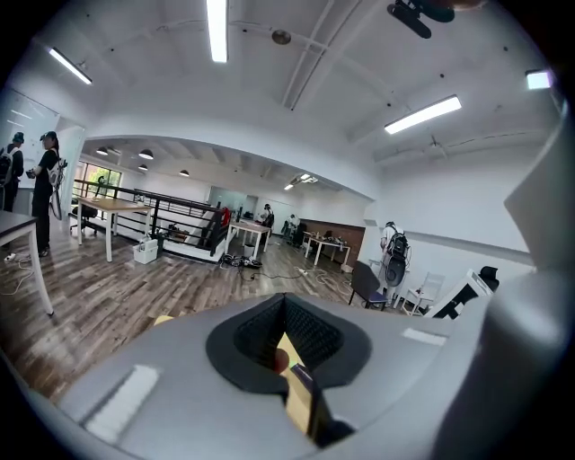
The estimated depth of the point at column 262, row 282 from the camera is 2.16 m.
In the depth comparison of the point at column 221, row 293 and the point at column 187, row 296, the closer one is the point at column 187, row 296.
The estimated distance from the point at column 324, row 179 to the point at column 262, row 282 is 2.49 m.
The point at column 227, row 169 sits 4.85 m from the camera.
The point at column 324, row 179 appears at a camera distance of 2.89 m.
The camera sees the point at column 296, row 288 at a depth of 2.24 m.
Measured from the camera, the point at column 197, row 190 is 4.61 m away.
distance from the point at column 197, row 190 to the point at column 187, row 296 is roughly 4.61 m
